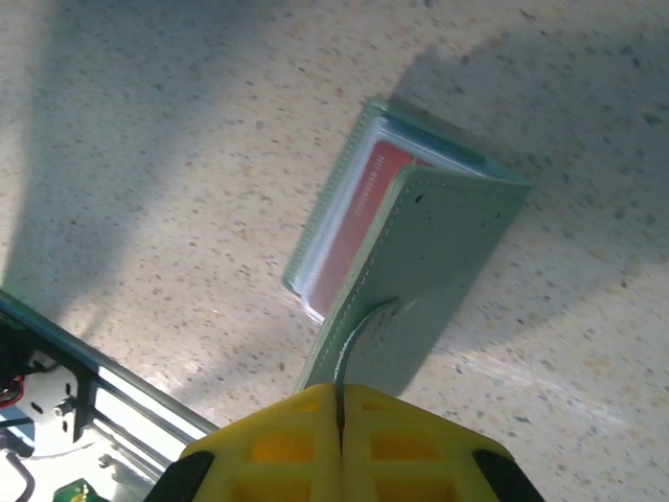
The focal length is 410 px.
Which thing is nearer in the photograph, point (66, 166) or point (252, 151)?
point (252, 151)

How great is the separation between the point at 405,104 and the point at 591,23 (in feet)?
0.239

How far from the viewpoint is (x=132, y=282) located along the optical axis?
0.272 meters

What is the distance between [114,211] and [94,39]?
0.350 ft

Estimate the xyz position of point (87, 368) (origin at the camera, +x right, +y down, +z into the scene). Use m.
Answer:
(-0.189, 0.086, 0.309)

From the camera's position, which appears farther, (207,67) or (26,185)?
(26,185)

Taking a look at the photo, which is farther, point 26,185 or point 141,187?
point 26,185

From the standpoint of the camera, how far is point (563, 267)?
0.165m

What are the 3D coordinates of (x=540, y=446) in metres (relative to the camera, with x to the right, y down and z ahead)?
(0.091, 0.085, 0.180)

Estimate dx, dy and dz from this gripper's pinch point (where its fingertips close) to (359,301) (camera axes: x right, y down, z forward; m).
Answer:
(0.004, -0.023, 0.006)

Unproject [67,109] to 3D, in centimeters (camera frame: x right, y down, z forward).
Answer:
(-18.0, -9.8, 27.2)

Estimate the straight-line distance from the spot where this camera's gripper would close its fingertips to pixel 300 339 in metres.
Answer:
0.132

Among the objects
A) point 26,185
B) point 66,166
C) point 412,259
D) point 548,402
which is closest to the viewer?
point 412,259

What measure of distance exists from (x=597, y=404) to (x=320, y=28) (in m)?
0.205

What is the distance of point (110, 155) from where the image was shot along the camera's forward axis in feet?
0.857

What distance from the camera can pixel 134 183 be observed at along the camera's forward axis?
0.841 feet

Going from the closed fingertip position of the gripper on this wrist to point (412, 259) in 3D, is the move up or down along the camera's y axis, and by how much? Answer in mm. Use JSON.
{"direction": "up", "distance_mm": 33}

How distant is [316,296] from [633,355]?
0.135 meters

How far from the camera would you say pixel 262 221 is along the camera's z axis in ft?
0.725

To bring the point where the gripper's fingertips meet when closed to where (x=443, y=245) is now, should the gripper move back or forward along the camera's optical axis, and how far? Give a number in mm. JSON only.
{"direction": "forward", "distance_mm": 30}

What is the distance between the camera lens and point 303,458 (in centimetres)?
7.1

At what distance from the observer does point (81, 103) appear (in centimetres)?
26.5

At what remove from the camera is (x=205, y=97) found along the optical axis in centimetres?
22.4

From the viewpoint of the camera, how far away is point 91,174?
0.271 m

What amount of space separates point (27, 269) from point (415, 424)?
14.09 inches

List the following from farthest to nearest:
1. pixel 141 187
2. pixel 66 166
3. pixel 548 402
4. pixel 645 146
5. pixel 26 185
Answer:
pixel 26 185
pixel 66 166
pixel 141 187
pixel 548 402
pixel 645 146

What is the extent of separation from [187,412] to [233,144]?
0.580ft
